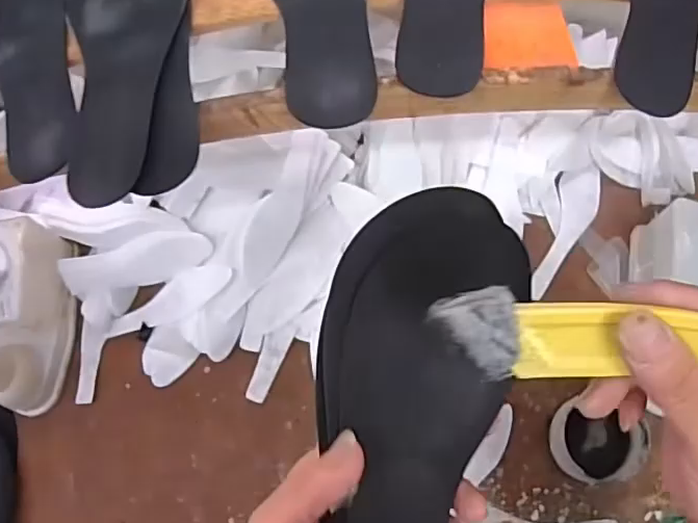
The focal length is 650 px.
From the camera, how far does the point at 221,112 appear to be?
37.2 cm

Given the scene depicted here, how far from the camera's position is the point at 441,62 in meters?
0.358

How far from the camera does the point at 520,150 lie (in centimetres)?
67.0

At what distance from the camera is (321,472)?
0.257m

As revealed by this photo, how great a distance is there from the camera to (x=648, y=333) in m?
0.207

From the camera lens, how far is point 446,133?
25.85 inches

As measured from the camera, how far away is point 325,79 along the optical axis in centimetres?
36.0

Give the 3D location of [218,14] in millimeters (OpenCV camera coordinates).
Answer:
(-81, -164, 392)

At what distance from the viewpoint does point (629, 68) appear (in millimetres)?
355

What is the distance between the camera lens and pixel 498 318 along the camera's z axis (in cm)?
23.3
